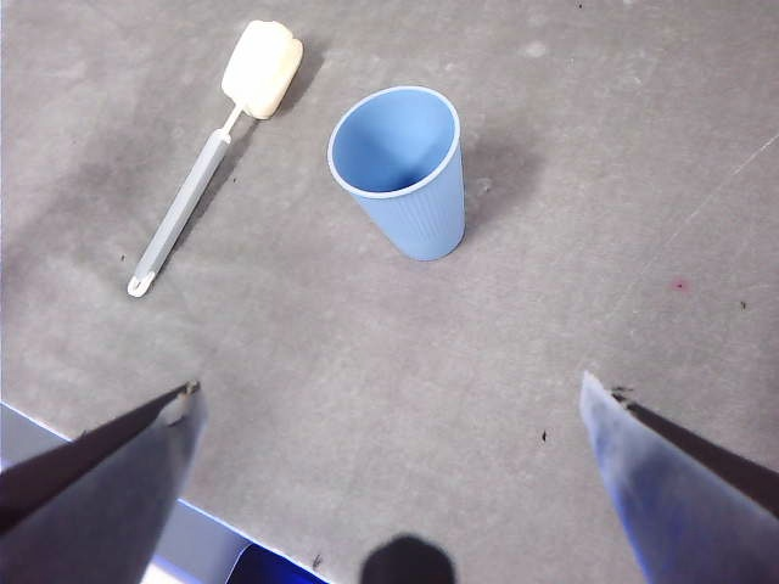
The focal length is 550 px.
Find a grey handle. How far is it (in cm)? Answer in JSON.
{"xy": [214, 149], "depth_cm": 49.2}
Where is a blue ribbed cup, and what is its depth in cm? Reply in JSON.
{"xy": [393, 151], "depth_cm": 37.4}
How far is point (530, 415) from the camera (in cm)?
34.9
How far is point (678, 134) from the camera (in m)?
0.400
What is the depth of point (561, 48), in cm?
46.1
